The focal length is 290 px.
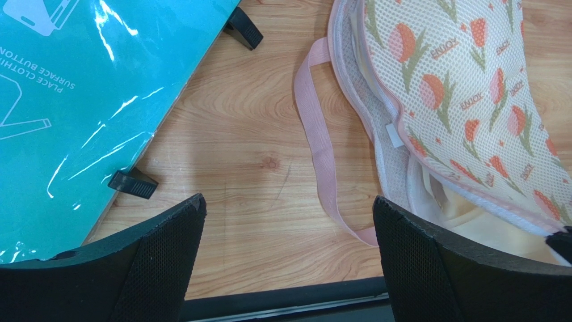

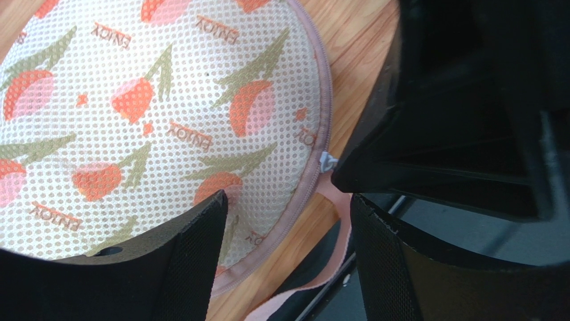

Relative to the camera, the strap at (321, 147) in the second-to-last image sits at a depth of 26.6 cm.
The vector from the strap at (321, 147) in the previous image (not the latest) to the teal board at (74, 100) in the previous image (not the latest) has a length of 18.6 cm.
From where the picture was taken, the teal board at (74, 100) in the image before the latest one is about 17.3 cm away.
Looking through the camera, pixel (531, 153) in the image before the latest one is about 26.2 cm away.
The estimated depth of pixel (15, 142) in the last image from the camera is 15.6 cm.
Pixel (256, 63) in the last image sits 15.2 cm from the camera.
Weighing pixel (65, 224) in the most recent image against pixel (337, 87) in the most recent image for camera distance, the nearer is pixel (65, 224) in the most recent image.
